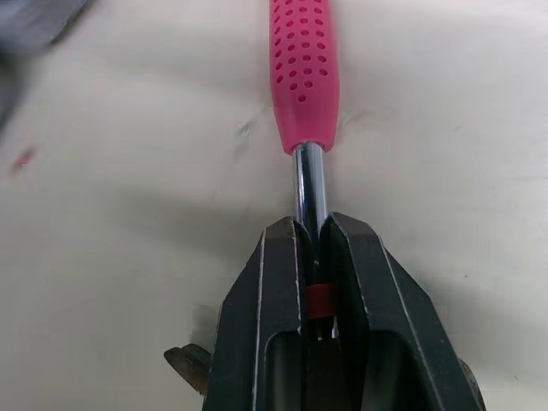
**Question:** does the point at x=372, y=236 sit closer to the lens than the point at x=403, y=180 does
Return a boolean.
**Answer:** true

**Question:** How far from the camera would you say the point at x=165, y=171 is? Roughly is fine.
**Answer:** 11 cm

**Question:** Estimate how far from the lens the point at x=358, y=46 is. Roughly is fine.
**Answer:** 12 cm

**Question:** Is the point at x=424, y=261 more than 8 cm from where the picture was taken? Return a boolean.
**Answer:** true

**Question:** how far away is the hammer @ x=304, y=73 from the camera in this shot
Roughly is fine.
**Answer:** 10 cm

